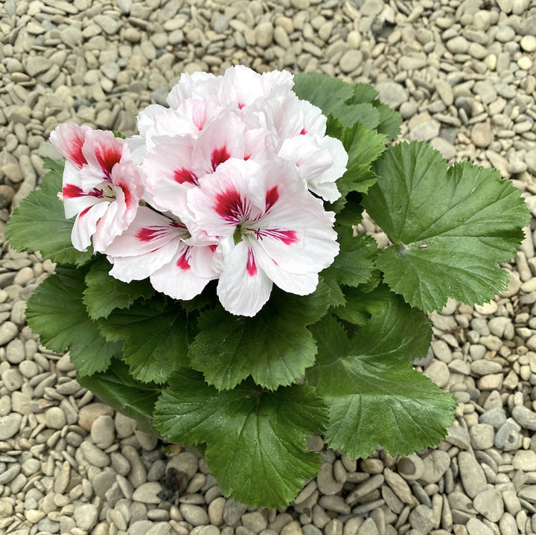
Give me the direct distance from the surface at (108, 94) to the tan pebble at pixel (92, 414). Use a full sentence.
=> The surface at (108, 94) and the tan pebble at pixel (92, 414) sit about 28.4 cm from each other.
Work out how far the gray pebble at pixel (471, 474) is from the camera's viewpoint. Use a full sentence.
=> From the viewpoint of this photo, the gray pebble at pixel (471, 474) is 64.0 cm away.
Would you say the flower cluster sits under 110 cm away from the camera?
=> Yes.
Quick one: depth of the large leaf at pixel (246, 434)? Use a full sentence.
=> The estimated depth of the large leaf at pixel (246, 434) from the camera is 52.3 cm.
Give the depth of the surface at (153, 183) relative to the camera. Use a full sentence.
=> The z-distance from the camera to the surface at (153, 183) is 44.6 cm.
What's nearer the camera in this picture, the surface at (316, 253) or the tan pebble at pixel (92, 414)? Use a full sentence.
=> Between the surface at (316, 253) and the tan pebble at pixel (92, 414), the one closer to the camera is the surface at (316, 253).
